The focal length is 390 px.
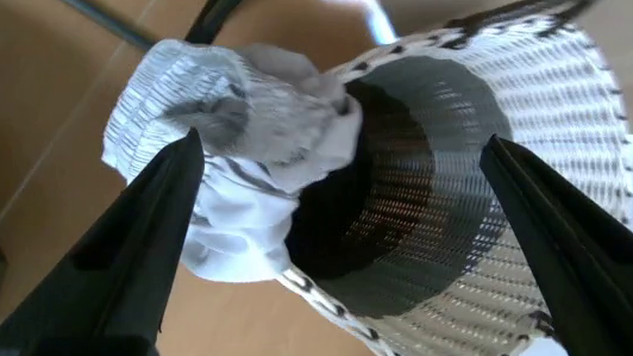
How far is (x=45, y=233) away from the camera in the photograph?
0.541 metres

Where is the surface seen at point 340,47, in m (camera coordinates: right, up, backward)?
(0.047, 0.251, -0.732)

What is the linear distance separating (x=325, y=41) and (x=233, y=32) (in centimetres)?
17.6

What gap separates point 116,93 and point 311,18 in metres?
0.356

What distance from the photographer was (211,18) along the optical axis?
1.932 feet

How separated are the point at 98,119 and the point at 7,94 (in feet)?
0.357

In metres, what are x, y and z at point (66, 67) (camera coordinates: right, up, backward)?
(-0.348, 0.154, -0.528)

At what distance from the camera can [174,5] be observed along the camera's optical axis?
23.10 inches

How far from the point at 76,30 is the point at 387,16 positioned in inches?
21.99

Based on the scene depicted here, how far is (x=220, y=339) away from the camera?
0.685 meters

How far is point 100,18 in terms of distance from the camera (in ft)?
1.767

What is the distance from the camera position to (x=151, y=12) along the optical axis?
0.573m

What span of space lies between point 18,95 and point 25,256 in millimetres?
220

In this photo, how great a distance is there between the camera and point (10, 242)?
0.523 m

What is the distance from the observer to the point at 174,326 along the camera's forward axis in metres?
0.645

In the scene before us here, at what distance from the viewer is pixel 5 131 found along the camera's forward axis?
0.505 metres

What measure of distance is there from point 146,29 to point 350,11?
1.226 feet

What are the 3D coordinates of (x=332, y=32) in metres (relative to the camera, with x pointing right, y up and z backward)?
(0.031, 0.273, -0.717)
